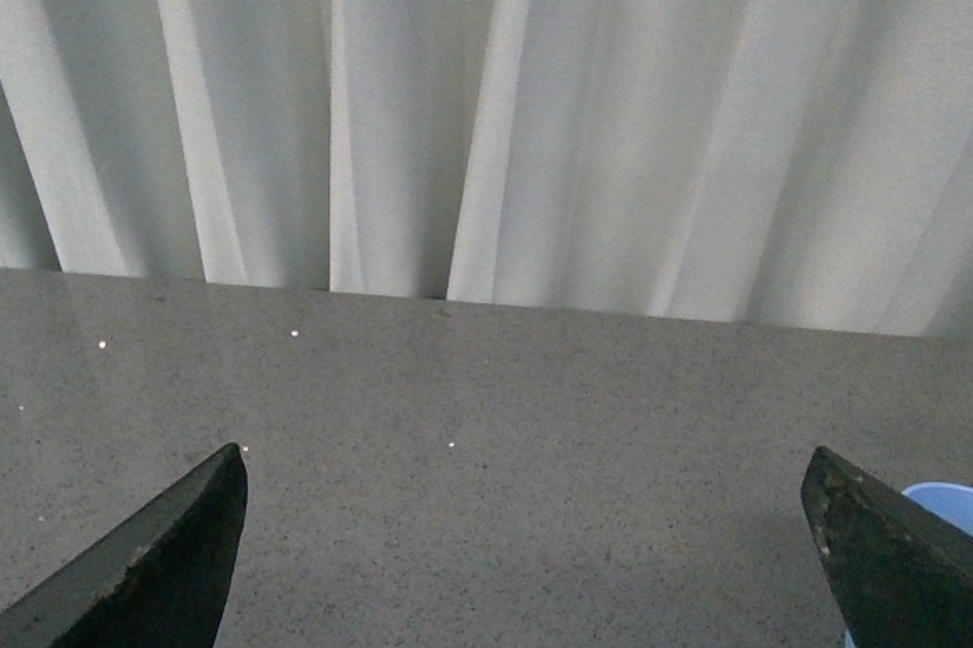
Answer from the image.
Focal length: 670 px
The blue cup at pixel column 960, row 508 sideways from the fingers: how far? (in cm) Answer in JSON. Count left as positive.
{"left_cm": -24.0}

With 10 centimeters more along my pointing direction, would I still be short of the blue cup at pixel column 960, row 508? Answer in JSON.
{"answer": true}

Do the fingers need to come up or go down in the wrist cam's view to aim at the blue cup at pixel column 960, row 508? Answer in JSON.
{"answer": "down"}

